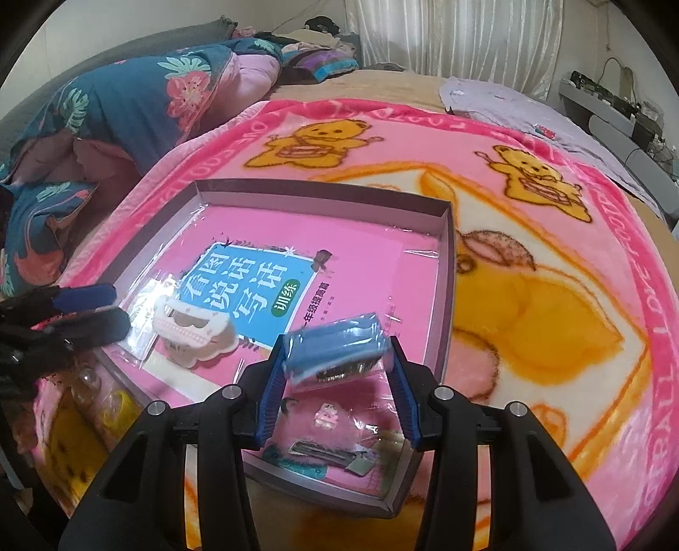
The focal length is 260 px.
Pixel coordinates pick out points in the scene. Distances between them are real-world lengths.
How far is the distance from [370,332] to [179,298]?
182 mm

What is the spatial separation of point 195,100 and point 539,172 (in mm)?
659

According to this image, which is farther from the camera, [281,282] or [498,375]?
[281,282]

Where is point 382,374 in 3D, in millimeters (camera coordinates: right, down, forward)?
(28, 59, 150)

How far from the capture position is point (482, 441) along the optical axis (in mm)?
61

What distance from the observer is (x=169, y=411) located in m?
0.064

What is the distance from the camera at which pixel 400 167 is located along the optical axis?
1.040 feet

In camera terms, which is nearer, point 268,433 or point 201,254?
point 268,433

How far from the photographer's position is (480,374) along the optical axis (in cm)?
14.7

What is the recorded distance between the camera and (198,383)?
0.153 m

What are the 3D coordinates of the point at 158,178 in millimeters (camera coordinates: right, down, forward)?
(-329, -184, 370)

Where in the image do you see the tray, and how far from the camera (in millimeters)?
(448, 271), 167 millimeters

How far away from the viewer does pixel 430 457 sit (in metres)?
0.119

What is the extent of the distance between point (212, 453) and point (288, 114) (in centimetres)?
59.1

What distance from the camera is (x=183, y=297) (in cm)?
20.3

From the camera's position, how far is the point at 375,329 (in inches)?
4.11

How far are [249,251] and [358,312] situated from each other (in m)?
0.119

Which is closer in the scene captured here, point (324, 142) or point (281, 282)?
point (281, 282)
